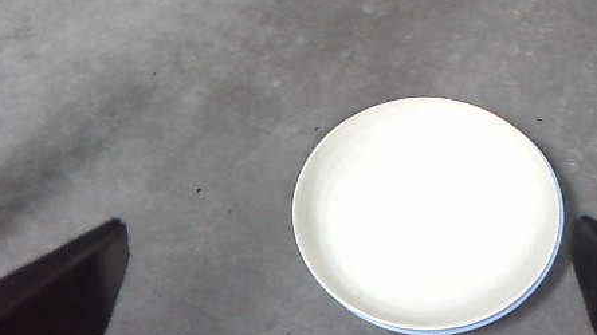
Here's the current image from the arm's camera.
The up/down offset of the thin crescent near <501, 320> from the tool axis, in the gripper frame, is 0.235 metres down.
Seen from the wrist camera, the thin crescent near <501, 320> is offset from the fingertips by 0.107 metres to the right.
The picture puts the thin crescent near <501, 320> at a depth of 0.431 metres.
